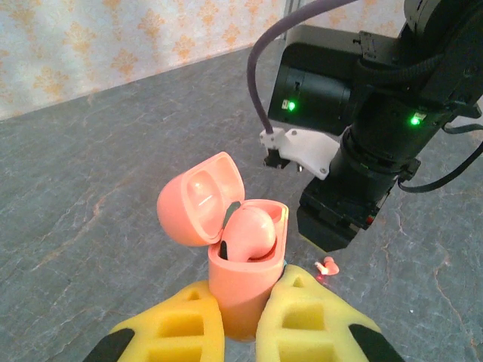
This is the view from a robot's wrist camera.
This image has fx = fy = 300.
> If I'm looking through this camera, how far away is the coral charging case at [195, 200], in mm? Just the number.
84
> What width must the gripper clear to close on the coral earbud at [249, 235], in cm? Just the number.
1.5
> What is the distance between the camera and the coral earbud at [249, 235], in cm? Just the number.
8.2
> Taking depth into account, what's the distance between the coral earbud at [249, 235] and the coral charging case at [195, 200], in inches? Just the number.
0.7
